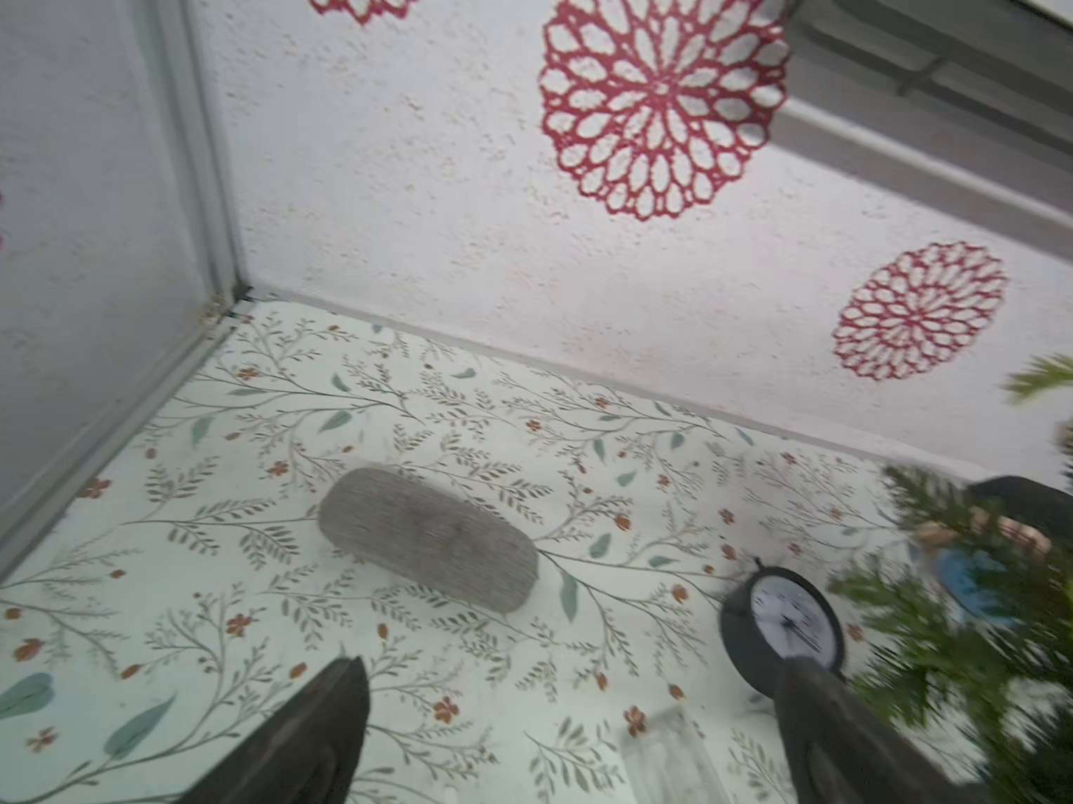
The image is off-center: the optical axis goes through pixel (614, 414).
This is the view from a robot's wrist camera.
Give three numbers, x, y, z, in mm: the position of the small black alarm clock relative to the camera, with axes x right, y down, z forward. (149, 146, 359)
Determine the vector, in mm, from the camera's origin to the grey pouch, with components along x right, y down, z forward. (-134, 67, 325)
